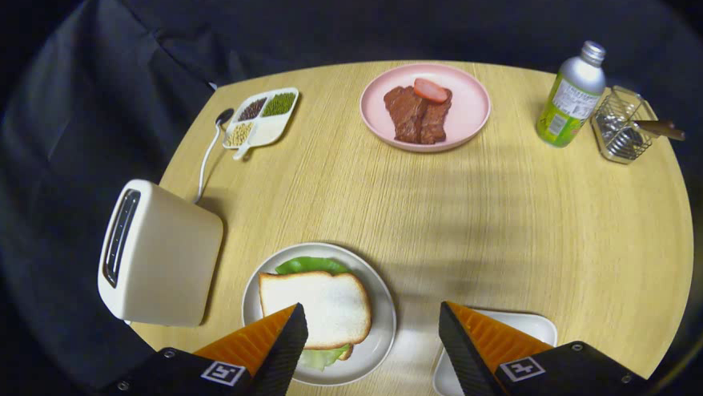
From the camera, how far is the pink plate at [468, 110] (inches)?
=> Estimated at 13.9 in.
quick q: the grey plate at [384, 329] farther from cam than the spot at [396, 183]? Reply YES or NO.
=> NO
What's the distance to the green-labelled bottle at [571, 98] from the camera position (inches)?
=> 7.8 in from the camera.
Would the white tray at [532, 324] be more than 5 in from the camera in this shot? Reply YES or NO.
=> YES
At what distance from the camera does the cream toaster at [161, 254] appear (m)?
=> Looks like 0.268 m.
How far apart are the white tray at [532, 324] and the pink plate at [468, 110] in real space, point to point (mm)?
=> The distance is about 349 mm.
